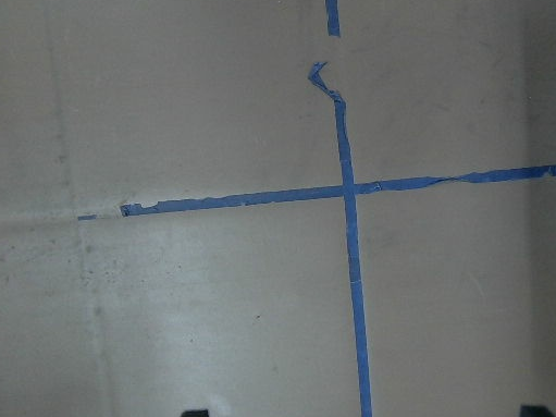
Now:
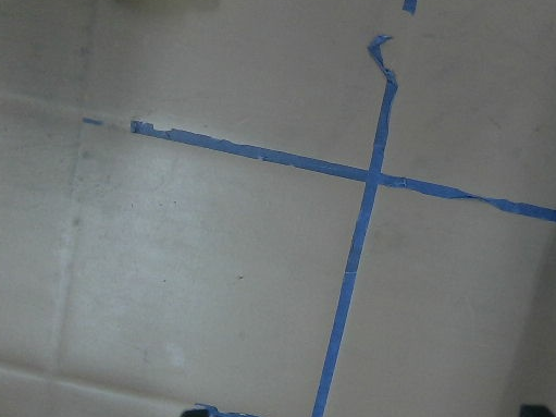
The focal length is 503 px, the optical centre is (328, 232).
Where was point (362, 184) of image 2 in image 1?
[341, 199]
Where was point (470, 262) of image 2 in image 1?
[461, 239]
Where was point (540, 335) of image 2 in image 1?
[548, 286]
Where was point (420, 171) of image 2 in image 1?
[389, 171]
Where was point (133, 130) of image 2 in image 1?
[124, 213]
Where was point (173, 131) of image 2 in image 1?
[159, 204]
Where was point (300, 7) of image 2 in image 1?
[238, 61]
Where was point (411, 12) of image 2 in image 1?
[337, 35]
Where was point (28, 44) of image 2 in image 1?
[12, 167]
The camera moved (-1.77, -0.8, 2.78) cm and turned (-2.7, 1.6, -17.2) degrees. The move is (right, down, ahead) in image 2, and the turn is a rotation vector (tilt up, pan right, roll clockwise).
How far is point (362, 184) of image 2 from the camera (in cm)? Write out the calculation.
Match in image 1: (341, 199)
Lens distortion: small
Without the rotation = (341, 199) rotated by (2.7, -1.6, 17.2) degrees = (340, 179)
Disparity in x = 340 - 362 = -22 px
Pixels from centre = 340 - 328 = 12 px
Depth = (focal length · move right - pixels from centre · move ahead) / disparity = (503 · (-1.77) - 12 · 2.78) / (-22) = (-890.31 - 33.36) / (-22) = -923.67 / (-22) = 42.0 cm
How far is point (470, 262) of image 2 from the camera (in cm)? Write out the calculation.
Match in image 1: (461, 239)
Lens distortion: small
Without the rotation = (461, 239) rotated by (2.7, -1.6, 17.2) degrees = (442, 252)
Disparity in x = 442 - 470 = -28 px
Pixels from centre = 442 - 328 = 114 px
Depth = (focal length · move right - pixels from centre · move ahead) / disparity = (503 · (-1.77) - 114 · 2.78) / (-28) = (-890.31 - 316.92) / (-28) = -1207.23 / (-28) = 43.1 cm
